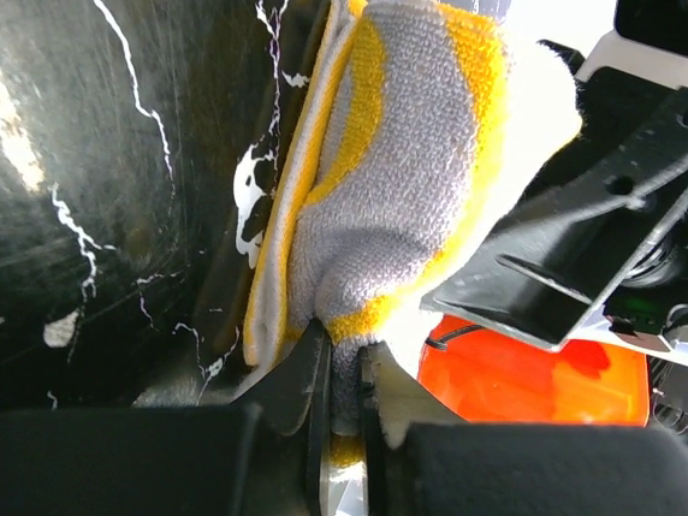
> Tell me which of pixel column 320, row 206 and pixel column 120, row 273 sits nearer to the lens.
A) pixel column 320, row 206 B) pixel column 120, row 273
B
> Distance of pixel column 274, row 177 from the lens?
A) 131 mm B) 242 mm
A
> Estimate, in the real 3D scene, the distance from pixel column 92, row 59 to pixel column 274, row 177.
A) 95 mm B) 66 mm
B
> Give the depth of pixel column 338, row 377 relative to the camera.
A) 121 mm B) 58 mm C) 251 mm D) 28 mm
A
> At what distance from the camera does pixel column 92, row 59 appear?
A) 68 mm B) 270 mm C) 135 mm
A
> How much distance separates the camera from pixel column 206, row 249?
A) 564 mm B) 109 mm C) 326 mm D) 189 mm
B
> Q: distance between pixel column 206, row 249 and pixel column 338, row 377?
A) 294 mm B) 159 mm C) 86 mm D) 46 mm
D
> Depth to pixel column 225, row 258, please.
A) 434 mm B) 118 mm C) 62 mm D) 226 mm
B
